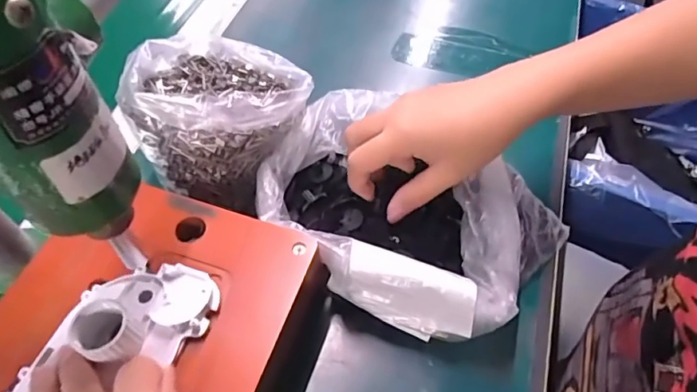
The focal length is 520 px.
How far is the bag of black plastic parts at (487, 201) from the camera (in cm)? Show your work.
Edge pixels: (261, 163), (515, 316)
Actual size ≈ 20.9 cm
Apparent size = sqrt((515 - 261)^2 + (316 - 163)^2) = 297 px
Depth = focal length * actual size / apparent size = 520 * 20.9 / 297 = 36.6 cm
